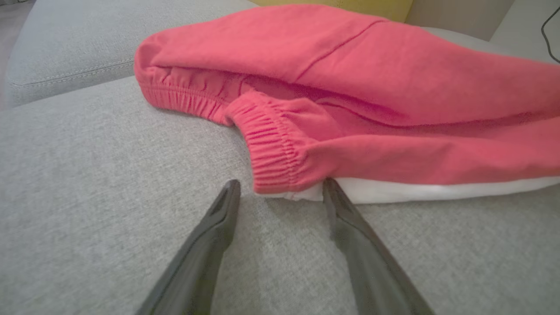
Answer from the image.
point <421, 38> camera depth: 11.2 cm
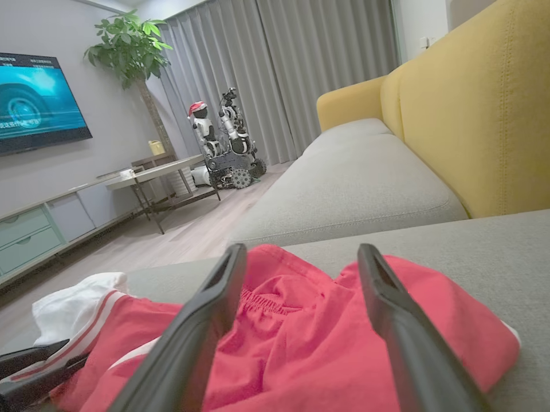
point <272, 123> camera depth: 377.8 cm
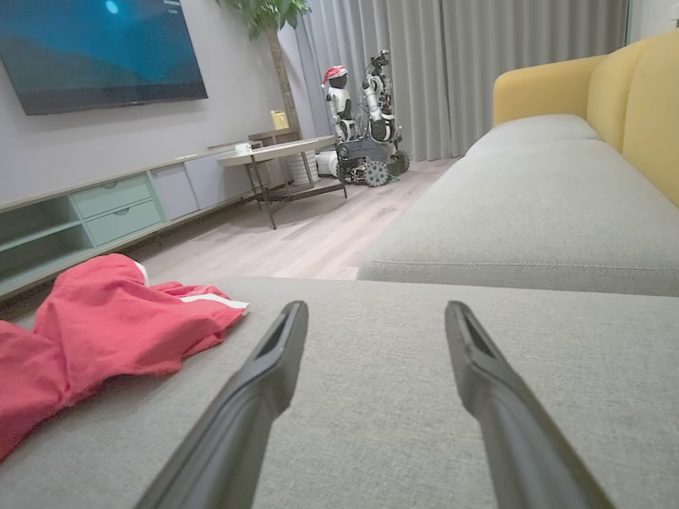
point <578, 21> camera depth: 266.0 cm
